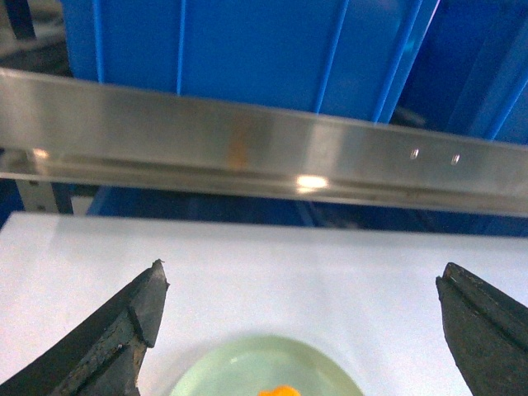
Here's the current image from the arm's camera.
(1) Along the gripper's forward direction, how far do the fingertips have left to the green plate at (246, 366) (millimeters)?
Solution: 108 mm
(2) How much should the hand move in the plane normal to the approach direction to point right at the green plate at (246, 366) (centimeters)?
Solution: 3.1 cm left, 20.8 cm down
